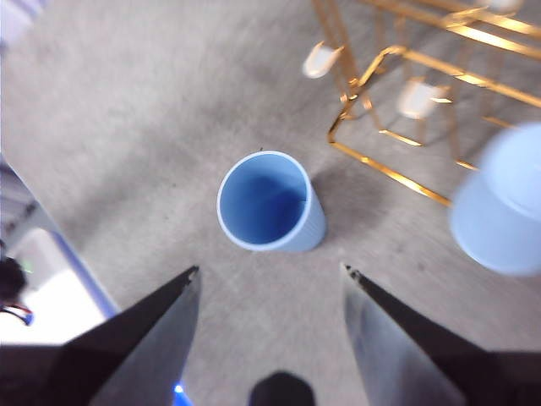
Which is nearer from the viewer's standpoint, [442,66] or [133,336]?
[133,336]

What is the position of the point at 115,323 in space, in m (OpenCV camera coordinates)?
(-0.037, 0.028, 0.088)

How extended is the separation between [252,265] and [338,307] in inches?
4.01

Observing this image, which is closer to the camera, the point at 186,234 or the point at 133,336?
the point at 133,336

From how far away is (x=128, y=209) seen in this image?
488mm

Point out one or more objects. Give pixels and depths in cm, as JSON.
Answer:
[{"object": "upright cup", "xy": [269, 203], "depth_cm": 38.5}, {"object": "inverted cup", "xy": [499, 203], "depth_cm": 22.0}, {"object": "rack", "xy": [392, 51], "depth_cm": 42.1}]

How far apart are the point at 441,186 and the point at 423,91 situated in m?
0.141

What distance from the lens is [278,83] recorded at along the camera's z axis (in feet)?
1.517

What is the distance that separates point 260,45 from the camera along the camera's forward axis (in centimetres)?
48.8

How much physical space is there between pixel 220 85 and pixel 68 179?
25.3 cm

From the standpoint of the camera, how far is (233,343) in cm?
39.4

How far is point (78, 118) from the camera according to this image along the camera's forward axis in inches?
22.25

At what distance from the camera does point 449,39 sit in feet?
1.326

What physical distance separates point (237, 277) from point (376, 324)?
1.059ft

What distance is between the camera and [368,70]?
423 millimetres

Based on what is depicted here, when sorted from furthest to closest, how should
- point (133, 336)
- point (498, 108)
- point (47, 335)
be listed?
point (47, 335) > point (498, 108) > point (133, 336)

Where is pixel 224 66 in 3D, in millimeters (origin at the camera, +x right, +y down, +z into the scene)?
(-69, -177, 499)

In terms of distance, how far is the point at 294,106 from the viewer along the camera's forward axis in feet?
1.463
